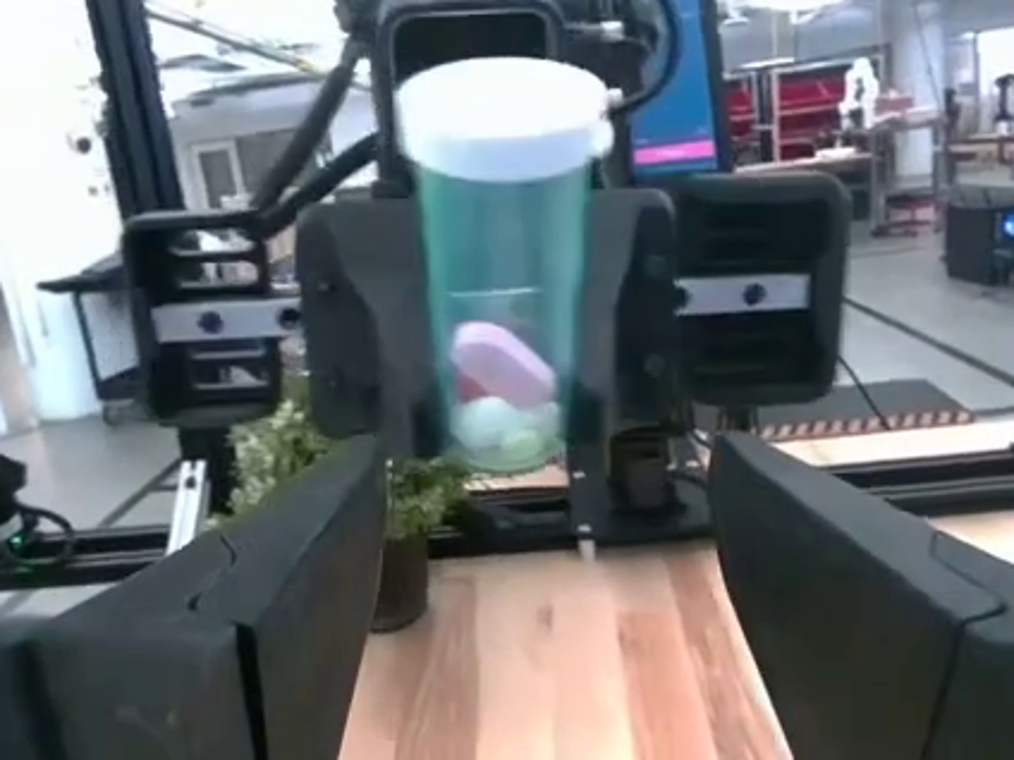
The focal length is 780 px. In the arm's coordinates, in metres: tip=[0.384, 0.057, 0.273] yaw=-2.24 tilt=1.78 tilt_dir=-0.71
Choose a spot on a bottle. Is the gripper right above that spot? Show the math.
Bottle: at (508, 309)
Going straight down, the gripper lands at: (553, 463)
Gap right in the image ≈ -0.003 m
Gap up in the image ≈ 0.014 m
Image right, in the arm's axes = (cos(yaw), sin(yaw)) = (cos(-2.24), sin(-2.24)) = (-0.620, -0.784)
Image up, in the arm's axes = (-sin(yaw), cos(yaw)) = (0.784, -0.620)
Move = gap right × image right + gap up × image up = -0.003 × (-0.620, -0.784) + 0.014 × (0.784, -0.620) = (0.013, -0.006) m
New position = tip + move = (0.384, 0.057) + (0.013, -0.006) = (0.397, 0.051) m
Length of the move = √(0.013² + (-0.006)²) = 0.014 m
Lined up (within 0.02 m)? 0.014 < 0.02, so yes
